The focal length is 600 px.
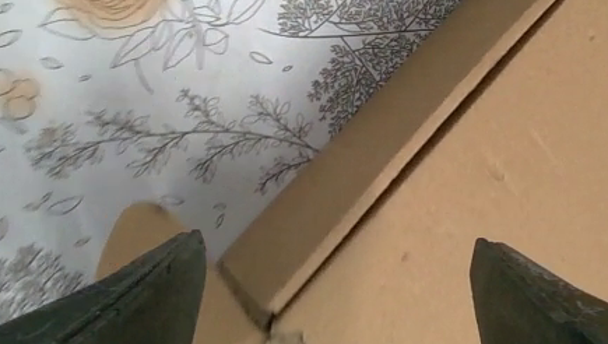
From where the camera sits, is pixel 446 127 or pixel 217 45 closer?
pixel 446 127

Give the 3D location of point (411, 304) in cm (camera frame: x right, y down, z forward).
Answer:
(3.5, 4.3, 19.4)

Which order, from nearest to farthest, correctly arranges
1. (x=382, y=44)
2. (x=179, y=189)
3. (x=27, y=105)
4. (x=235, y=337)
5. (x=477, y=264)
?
(x=477, y=264) → (x=235, y=337) → (x=27, y=105) → (x=179, y=189) → (x=382, y=44)

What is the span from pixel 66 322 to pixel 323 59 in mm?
168

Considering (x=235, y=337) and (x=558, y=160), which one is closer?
(x=235, y=337)

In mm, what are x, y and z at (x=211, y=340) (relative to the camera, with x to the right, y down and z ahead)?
(-27, 51, 182)

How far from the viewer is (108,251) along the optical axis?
0.219 metres

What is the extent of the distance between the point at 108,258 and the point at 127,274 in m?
0.111

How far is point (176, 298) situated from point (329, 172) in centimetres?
9.9

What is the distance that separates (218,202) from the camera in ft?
0.759

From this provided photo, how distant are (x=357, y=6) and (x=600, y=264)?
0.139 m

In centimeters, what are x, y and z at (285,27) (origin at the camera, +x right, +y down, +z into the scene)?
(-0.7, -5.5, 23.2)

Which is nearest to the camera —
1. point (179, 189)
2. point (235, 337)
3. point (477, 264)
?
point (477, 264)

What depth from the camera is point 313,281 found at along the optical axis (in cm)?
18.0

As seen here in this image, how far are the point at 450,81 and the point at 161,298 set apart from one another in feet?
0.410

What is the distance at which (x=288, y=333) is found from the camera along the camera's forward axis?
0.177 meters

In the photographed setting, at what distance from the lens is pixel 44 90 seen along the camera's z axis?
205 mm

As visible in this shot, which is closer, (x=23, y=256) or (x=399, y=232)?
(x=399, y=232)

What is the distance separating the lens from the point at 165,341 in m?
0.122

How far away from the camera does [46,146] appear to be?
0.207 m

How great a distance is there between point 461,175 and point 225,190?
90 mm

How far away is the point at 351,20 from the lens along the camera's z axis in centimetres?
24.1

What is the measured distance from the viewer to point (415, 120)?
7.72 inches
